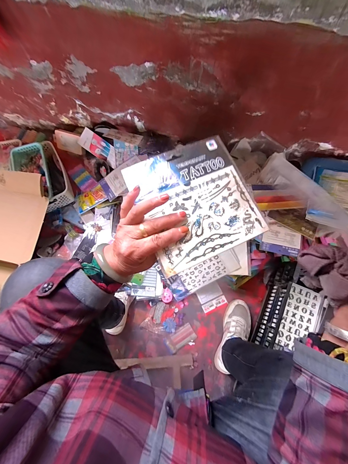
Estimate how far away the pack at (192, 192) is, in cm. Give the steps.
Endpoints: (172, 150), (217, 255)
Physical size ≈ 16.5 cm
Size in the image = sqrt((217 - 172)^2 + (255 - 150)^2) = 114 px
Focal length ≈ 200 px
Distance = focal length * physical size / size in the image = 200 * 16.5 / 114 = 28.9 cm
